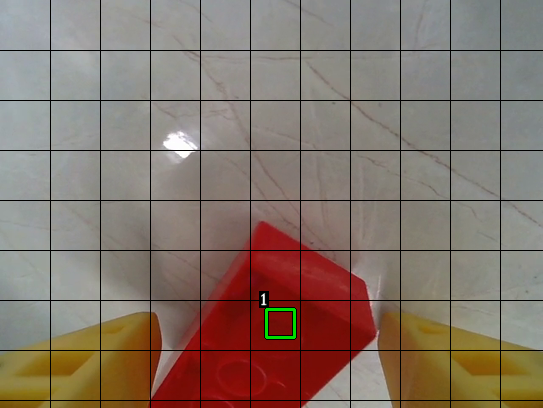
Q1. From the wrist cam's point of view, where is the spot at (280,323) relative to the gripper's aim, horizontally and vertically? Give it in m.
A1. Slide 0.002 meters to the right and 0.017 meters up.

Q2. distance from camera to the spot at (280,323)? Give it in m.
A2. 0.073 meters, roughly.

